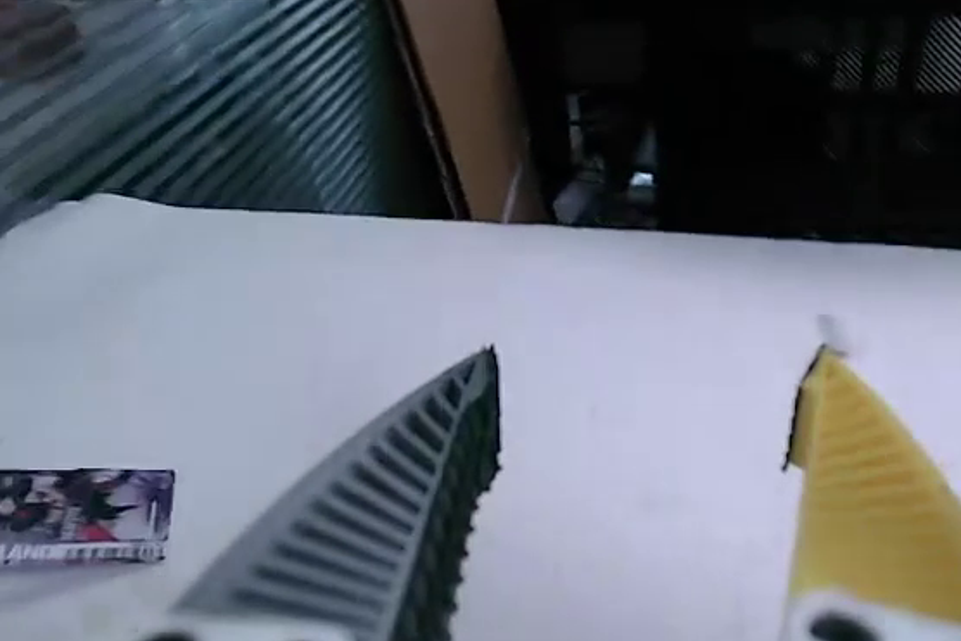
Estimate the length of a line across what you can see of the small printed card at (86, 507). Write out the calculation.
Real span ≈ 4.5 cm
Opposite edges: (86, 468), (88, 562)
Span in pixels = √((88 - 86)² + (562 - 468)²) = 94 px
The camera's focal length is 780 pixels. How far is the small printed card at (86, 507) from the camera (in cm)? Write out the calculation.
Distance from the camera = focal length × real span / span in pixels = 780 × 4.5 / 94 = 37.3 cm
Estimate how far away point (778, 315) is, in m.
0.476
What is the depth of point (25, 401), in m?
0.450
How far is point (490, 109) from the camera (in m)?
1.398
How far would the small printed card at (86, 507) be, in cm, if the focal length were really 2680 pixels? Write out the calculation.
Distance from the camera = focal length × real span / span in pixels = 2680 × 4.5 / 94 = 128.3 cm
